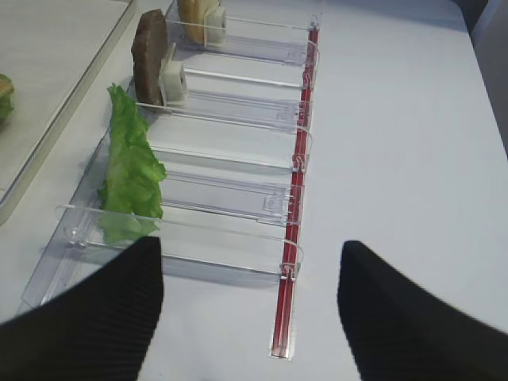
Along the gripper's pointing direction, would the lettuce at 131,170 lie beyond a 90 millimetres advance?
yes
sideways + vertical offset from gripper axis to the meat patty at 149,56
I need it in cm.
8.7 centimetres left; 4.3 centimetres up
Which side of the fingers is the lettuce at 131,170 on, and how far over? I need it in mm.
84 millimetres left
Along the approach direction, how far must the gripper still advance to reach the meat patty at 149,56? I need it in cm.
23.7 centimetres
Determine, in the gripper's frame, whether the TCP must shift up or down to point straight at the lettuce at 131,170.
down
